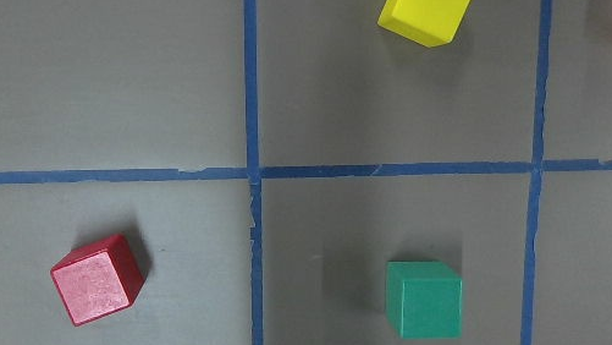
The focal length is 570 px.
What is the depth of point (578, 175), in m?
0.444
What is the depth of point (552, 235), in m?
0.454
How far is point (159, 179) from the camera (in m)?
0.434
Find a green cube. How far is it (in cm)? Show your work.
Position in the image: (422, 289)
Opposite edges: (386, 300), (462, 300)
Apparent size = 462 - 386 = 76 px
Real size ≈ 5.8 cm
Distance = focal length · real size / apparent size = 570 · 5.8 / 76 = 43.5 cm
